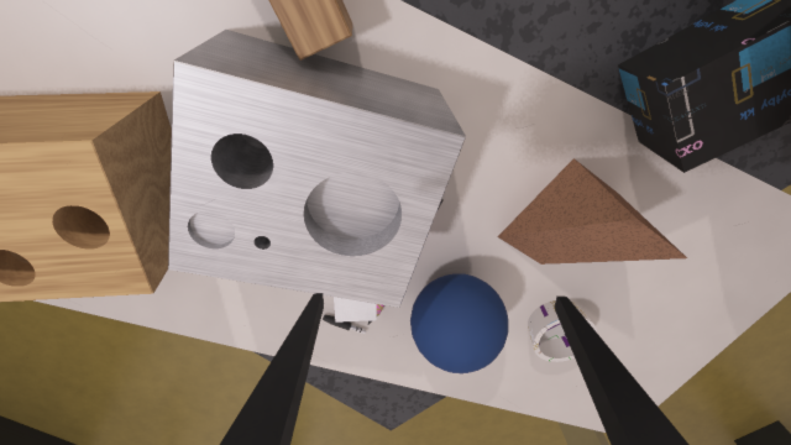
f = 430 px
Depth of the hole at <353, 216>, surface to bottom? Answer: roughly 15 mm
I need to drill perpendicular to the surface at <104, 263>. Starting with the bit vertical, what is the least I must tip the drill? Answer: roughly 0°
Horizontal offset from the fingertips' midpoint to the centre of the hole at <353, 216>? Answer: roughly 31 mm
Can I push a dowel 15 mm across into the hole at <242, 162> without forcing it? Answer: yes
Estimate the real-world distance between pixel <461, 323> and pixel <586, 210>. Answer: roughly 99 mm
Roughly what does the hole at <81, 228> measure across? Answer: roughly 24 mm
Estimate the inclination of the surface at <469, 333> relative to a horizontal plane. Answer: roughly 34°
